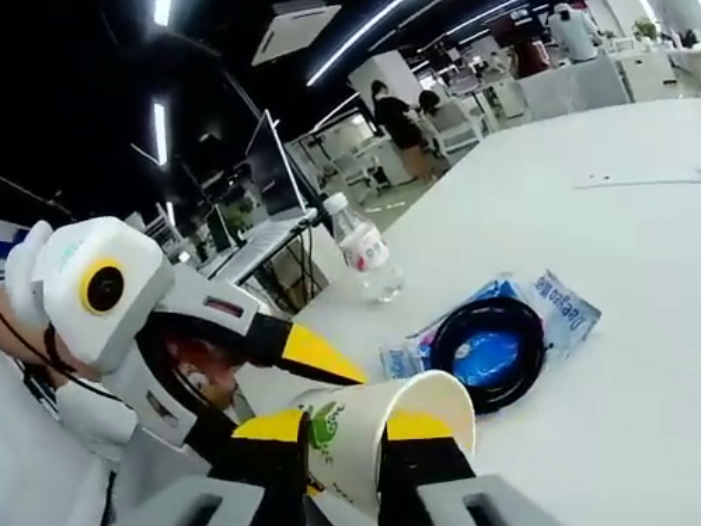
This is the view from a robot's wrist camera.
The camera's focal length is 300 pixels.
Tell me the width of the bottle in the real world. Roughly 2.3 in
Depth to the paper cup, please. Roughly 3.9 in
What's the camera depth reading for the bottle? Roughly 16.3 in
How long does the bottle measure from end to end? Roughly 7.0 in
